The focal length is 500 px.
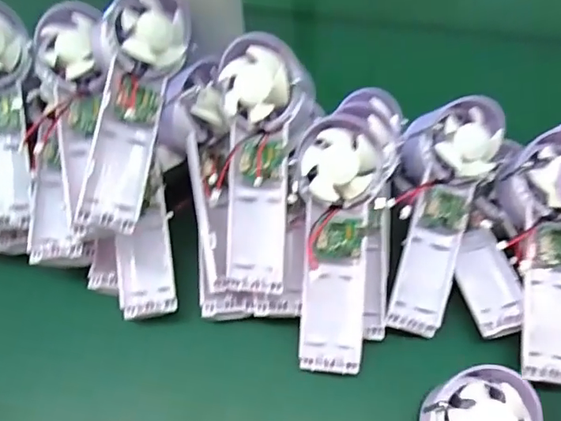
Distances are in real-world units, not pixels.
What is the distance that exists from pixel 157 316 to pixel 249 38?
0.212 metres

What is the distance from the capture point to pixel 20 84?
1.341ft

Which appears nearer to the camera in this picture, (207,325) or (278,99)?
(278,99)

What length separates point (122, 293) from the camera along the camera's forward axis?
0.382 meters

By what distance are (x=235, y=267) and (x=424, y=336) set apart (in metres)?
0.149

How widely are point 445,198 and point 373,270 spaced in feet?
0.250

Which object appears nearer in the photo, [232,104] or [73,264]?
[232,104]

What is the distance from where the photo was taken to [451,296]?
37.6cm

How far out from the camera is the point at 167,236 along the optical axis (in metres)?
0.388

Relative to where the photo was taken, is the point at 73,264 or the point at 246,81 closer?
the point at 246,81

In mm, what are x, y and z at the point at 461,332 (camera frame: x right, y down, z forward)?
(134, 90, 373)

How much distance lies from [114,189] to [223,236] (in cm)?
8.7

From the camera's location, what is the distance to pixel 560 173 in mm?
351

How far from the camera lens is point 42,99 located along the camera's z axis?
422 millimetres

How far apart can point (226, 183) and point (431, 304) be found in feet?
0.577

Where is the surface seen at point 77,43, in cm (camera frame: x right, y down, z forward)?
(-15.5, -12.7, 38.1)

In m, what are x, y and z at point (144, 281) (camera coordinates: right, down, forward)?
(-0.106, 0.055, 0.393)

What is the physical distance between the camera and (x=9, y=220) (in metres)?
0.392

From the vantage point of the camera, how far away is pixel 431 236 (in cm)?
38.3

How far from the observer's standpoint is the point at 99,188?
36.2cm
